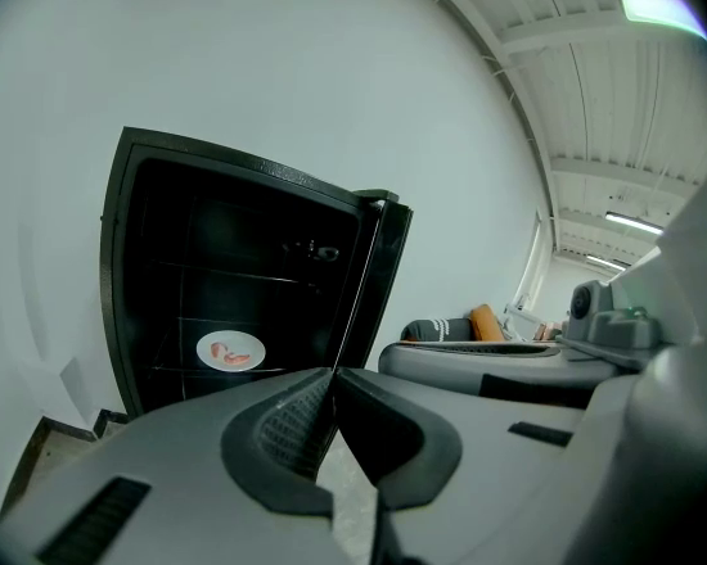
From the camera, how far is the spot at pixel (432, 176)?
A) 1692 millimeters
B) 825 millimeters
B

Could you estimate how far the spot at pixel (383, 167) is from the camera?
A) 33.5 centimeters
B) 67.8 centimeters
B

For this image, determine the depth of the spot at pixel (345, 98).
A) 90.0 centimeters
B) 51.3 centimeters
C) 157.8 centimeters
B

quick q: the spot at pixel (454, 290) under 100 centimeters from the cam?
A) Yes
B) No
B

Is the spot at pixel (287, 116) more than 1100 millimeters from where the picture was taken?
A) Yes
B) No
B

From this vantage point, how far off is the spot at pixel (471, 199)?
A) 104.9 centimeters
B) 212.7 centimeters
A

